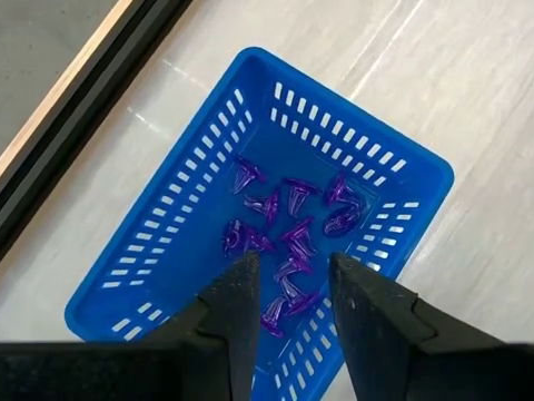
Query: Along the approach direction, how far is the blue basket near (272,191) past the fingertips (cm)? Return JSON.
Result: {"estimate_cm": 10.5}
